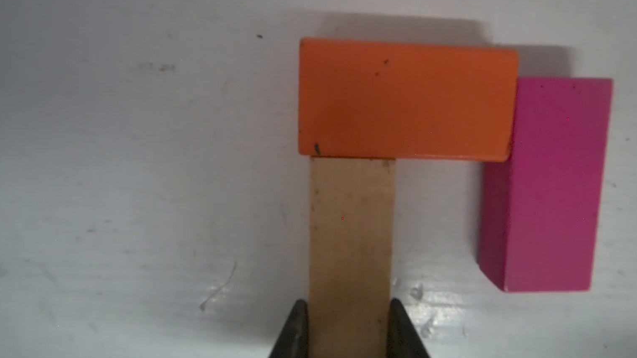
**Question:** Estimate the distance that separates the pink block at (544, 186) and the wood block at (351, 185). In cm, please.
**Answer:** 5.5

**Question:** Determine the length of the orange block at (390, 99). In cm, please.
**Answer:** 5.9

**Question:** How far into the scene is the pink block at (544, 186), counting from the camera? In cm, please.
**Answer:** 8.1

